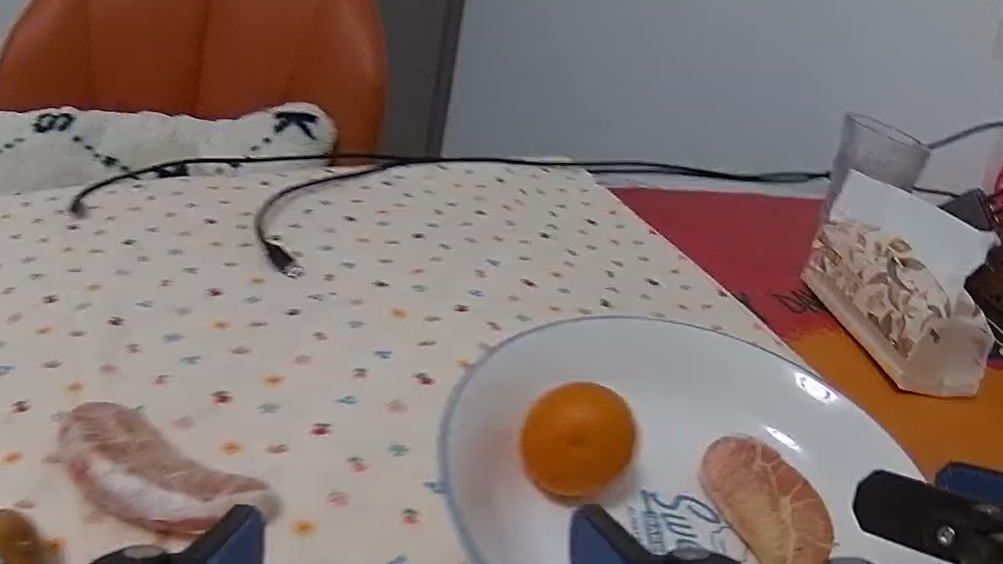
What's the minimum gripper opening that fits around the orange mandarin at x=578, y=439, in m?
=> 0.043 m
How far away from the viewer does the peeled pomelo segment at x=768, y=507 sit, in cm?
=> 25.2 cm
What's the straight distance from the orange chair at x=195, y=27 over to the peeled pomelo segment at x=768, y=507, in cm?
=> 80.5 cm
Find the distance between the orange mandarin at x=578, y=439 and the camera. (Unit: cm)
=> 25.0 cm
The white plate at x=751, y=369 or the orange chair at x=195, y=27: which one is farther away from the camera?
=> The orange chair
